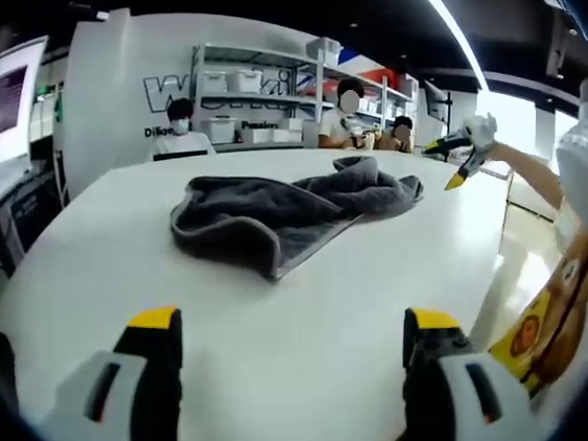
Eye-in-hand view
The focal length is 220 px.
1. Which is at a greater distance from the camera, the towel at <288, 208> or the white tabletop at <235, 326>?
the towel
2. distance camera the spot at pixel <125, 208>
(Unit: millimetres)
355 mm
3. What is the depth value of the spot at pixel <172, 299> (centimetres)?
16.9 cm
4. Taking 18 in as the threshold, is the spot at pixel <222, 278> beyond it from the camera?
no
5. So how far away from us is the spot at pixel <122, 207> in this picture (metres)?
0.361 m
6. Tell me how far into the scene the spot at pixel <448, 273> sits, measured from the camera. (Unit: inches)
8.3 in
